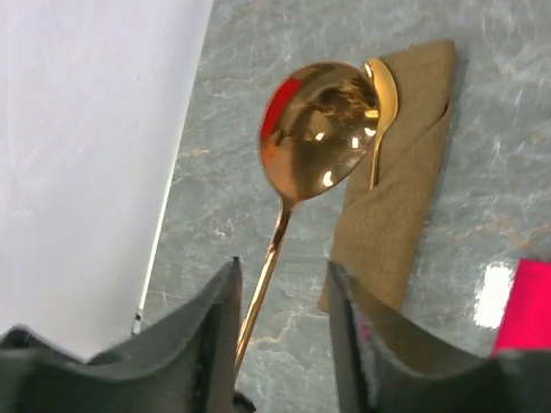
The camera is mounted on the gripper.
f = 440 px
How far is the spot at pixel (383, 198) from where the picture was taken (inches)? About 15.2 in.
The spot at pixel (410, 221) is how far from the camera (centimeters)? About 37.1 cm.
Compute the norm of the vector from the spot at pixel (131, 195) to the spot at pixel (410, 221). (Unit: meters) About 0.475 m.
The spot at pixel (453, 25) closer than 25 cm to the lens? No.
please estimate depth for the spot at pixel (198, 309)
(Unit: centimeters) About 10.1 cm.
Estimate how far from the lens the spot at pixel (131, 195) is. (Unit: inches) About 27.6 in.
